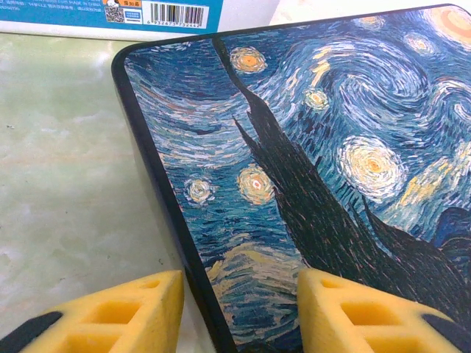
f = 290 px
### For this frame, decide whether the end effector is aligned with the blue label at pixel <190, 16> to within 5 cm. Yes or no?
no

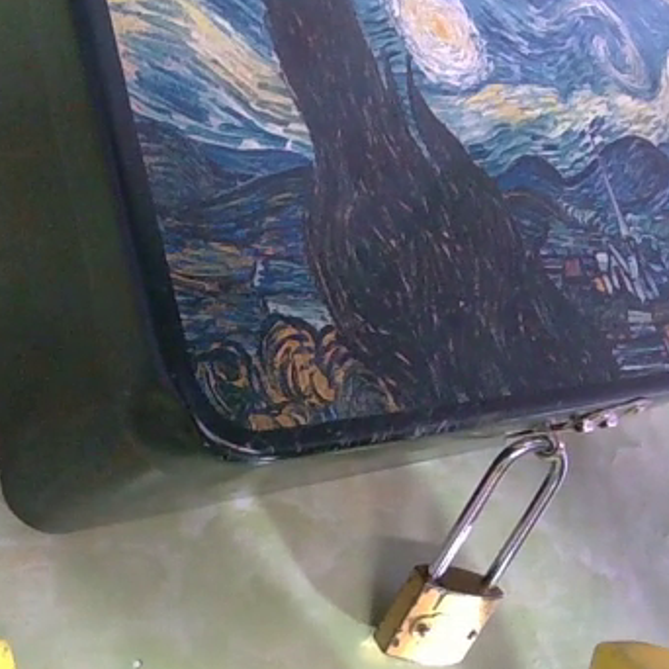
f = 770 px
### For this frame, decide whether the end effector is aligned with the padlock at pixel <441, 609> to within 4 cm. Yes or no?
no

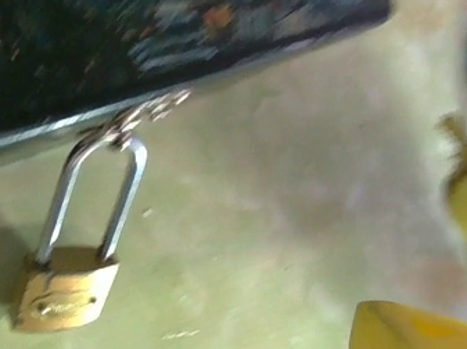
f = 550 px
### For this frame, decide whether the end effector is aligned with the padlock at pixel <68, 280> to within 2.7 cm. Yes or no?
no

